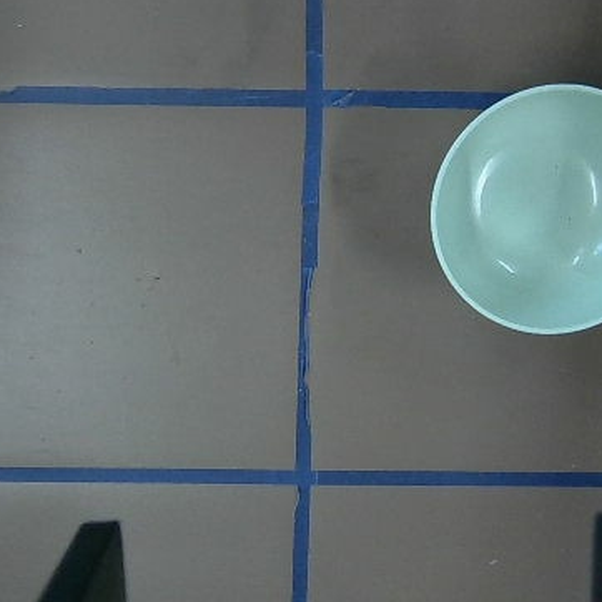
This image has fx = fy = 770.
By how much, and which way, is the green bowl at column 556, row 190 off to the side of the gripper?

Right: 14.3cm.

How much approach distance remains between the fingertips and the green bowl?

31.3cm.

On the wrist camera, does the arm need to shift up or down to be pointed dead at the green bowl?

Up.

